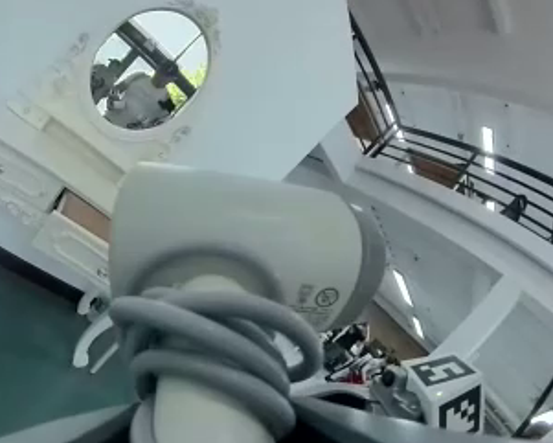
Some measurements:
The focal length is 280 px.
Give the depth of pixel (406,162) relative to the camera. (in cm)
~394.2 cm

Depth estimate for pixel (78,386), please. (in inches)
~34.5 in

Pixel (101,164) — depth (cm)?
~106.9 cm

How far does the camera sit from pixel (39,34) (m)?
~0.781 m

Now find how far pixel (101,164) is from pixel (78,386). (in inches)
~40.8 in

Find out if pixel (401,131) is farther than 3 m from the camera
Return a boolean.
true

